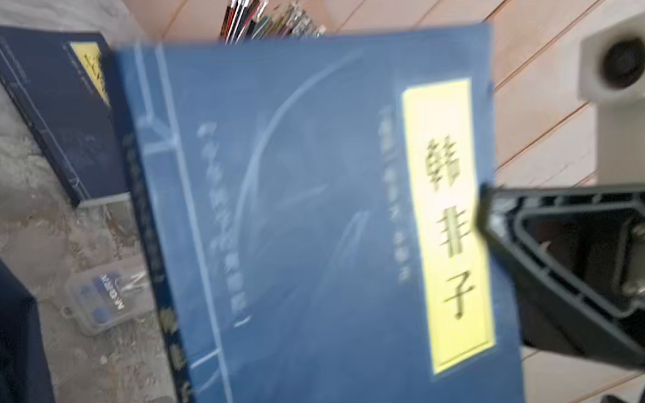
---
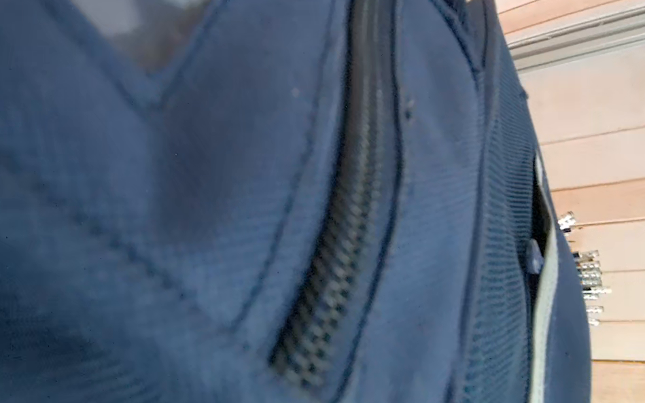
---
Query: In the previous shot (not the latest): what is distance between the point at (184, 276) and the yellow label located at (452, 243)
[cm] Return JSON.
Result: {"value_cm": 9.7}
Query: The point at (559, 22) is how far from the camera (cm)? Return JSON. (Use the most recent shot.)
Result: {"value_cm": 77.0}
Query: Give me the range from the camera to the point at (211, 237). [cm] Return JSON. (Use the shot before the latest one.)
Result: {"value_cm": 11.4}
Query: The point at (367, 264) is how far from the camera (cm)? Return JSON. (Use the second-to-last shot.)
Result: {"value_cm": 14.5}
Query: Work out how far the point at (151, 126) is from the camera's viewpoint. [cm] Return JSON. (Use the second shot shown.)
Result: {"value_cm": 5.3}
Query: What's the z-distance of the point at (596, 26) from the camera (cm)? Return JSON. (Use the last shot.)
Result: {"value_cm": 76.7}
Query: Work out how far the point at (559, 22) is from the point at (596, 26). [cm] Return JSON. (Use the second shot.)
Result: {"value_cm": 5.2}
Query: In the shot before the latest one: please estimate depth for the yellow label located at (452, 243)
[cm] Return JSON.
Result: {"value_cm": 16.6}
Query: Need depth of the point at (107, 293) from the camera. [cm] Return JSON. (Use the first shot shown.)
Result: {"value_cm": 30.8}
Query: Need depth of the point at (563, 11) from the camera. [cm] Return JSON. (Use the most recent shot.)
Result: {"value_cm": 74.4}
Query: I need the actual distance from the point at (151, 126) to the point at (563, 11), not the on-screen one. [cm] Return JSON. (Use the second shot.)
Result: {"value_cm": 81.7}
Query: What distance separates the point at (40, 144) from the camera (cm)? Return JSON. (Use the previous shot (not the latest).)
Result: {"value_cm": 36.3}
